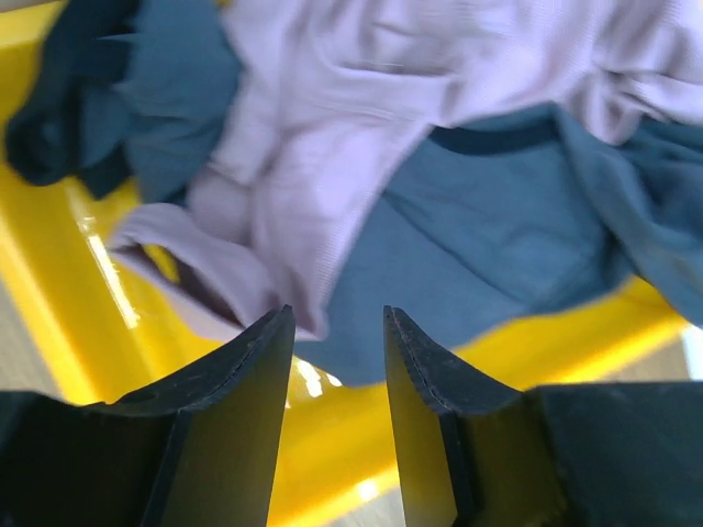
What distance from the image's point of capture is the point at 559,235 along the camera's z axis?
246 millimetres

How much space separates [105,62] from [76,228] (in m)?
0.086

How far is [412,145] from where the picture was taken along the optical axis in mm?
239

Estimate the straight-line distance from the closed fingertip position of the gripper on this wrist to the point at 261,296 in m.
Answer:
0.049

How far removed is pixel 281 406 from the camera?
12.4 centimetres

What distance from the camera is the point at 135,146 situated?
175 millimetres

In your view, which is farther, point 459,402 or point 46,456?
point 459,402

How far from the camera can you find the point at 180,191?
19.2 cm

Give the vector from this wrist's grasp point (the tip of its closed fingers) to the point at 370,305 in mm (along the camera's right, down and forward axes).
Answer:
(15, 4, 92)

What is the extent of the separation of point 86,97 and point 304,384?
0.176 meters

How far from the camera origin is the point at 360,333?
24.2cm

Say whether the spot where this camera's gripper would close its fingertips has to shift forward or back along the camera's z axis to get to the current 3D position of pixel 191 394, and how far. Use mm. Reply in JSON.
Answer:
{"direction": "back", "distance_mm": 74}

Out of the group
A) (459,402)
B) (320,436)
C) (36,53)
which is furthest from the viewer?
(320,436)

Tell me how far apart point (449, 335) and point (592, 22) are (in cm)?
18.7

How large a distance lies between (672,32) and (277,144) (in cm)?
21.7

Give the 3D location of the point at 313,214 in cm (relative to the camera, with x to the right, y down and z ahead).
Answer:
(-1.9, -2.5, 19.9)

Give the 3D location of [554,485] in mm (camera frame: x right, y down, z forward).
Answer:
(15, 16, 32)

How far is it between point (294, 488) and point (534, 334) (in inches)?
6.45

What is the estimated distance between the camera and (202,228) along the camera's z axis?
0.188m

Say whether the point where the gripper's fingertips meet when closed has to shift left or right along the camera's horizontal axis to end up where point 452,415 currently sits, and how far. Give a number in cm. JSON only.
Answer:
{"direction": "right", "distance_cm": 1.8}

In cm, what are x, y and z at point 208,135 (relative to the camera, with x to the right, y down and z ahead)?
(-5.8, -5.3, 16.9)

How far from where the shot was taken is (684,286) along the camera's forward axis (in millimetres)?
213

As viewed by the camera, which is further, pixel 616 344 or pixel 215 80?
pixel 616 344

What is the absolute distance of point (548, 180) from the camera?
0.243m

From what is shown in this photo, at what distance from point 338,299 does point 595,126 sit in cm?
17.7

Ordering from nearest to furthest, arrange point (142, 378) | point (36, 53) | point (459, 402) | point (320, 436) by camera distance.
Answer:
1. point (459, 402)
2. point (36, 53)
3. point (142, 378)
4. point (320, 436)

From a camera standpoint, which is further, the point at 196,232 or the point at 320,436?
the point at 320,436
